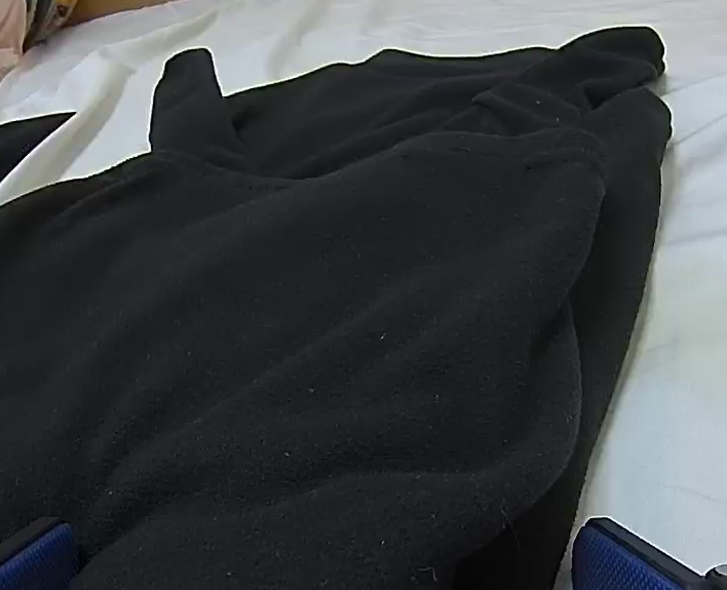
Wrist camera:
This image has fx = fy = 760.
Q1. Along the viewing direction, how far away is the surface at 725,365? A rough figure will do. Say it as you would aloud.
A1. Nineteen centimetres

Q2. Along the viewing direction, how far away is the surface at 396,13? A rough figure will do. Say it as you would aloud.
A2. Sixty-seven centimetres

Q3. Along the viewing direction, how far away is the surface at 333,458? A rough figure will do. Say it as you would aloud.
A3. Thirteen centimetres

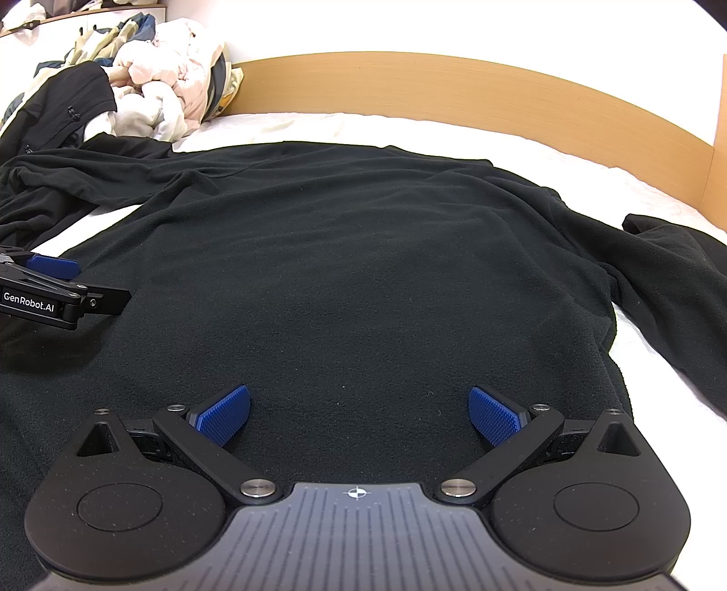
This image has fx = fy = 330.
Q4. Along the viewing direction, how far away is the surface at 442,323? A rough figure will do. Say it as you would aloud.
A4. Nineteen centimetres

Q5. Along the viewing direction, how far away is the surface at 305,167? A rough figure will do. Say it as you would aloud.
A5. Forty-two centimetres

Q6. Along the viewing direction, how far away is the surface at 144,165? A rough figure will do. Say it as you would aloud.
A6. Forty centimetres

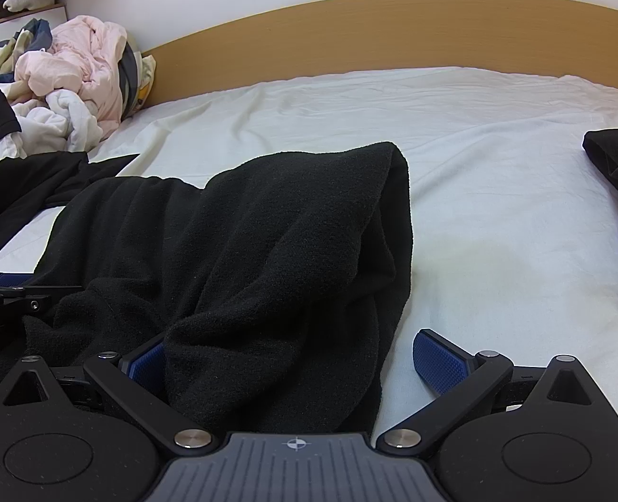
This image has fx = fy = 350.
Q7. Along the viewing direction, how far away is the surface at 21,237? A rough figure will do. Say it as you would aloud.
A7. Thirty-six centimetres

Q8. Along the viewing direction, how far away is the surface at 235,19? A rough figure will do. Say it as you would aloud.
A8. Eighty-eight centimetres

Q9. Along the viewing direction, how far away is the surface at 213,404? A rough figure will do. Say it as you would aloud.
A9. Nine centimetres

